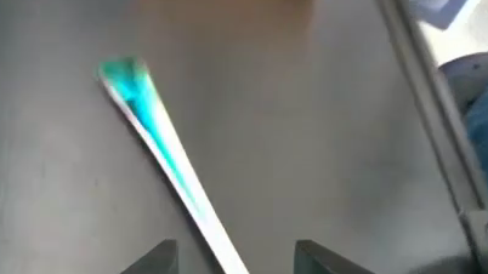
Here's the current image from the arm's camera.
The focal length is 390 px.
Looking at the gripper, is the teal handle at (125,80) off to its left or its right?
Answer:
left
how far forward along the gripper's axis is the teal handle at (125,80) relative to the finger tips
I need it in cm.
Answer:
around 8.2 cm
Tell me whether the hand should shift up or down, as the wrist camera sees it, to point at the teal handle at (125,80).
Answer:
up
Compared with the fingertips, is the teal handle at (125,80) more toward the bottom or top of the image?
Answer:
top
